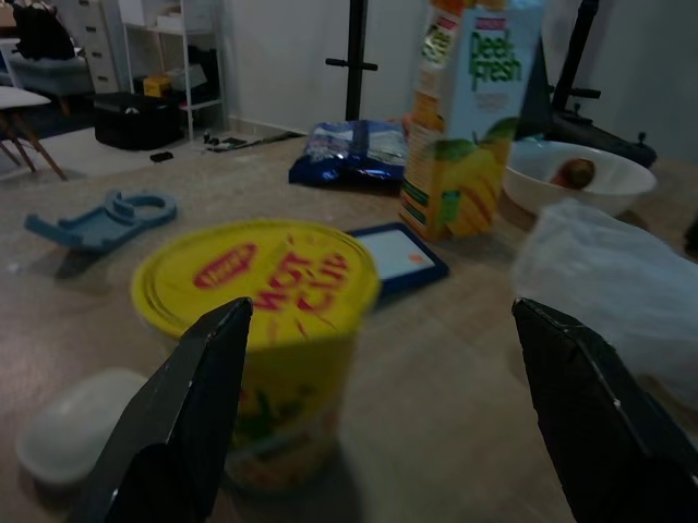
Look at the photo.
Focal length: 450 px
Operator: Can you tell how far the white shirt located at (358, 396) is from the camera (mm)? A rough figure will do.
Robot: not visible
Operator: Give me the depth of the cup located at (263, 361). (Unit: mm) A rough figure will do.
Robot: 143
